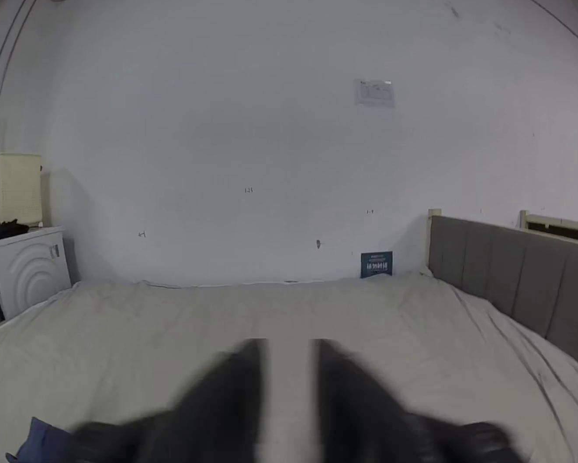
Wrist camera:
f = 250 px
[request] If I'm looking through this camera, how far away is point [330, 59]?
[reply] approximately 111.7 centimetres
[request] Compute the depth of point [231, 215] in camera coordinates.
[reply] approximately 123.0 centimetres
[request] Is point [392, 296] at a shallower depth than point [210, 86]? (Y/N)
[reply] Y
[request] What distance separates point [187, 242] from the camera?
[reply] approximately 124.8 centimetres
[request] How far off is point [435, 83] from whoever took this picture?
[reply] approximately 111.5 centimetres
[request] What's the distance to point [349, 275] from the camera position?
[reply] approximately 126.0 centimetres
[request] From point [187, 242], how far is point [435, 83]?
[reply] approximately 167.4 centimetres
